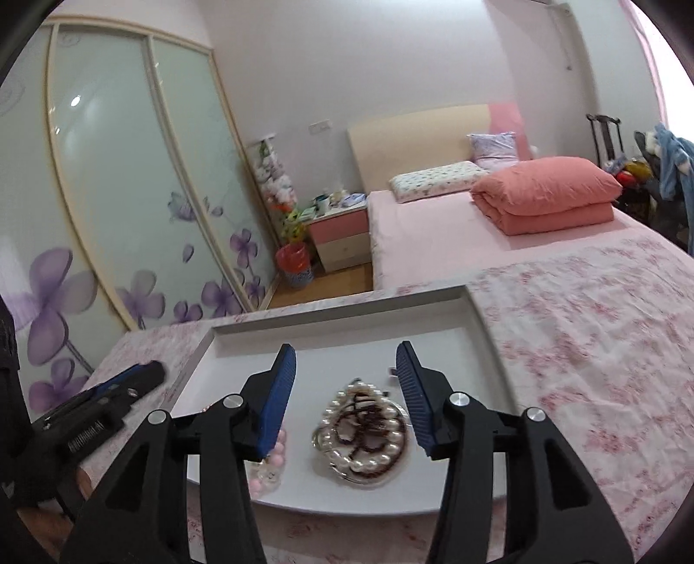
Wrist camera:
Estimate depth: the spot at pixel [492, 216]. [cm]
The spot at pixel [492, 216] sits about 111.4 cm away.

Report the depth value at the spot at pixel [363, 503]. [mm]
About 135 mm from the camera.

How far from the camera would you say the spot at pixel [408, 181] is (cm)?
169.5 cm.

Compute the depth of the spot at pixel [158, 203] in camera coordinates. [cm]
Roughly 107.8 cm.

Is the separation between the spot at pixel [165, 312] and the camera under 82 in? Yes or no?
Yes

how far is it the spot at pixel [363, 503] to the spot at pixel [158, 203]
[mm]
Around 1462 mm, point to point.

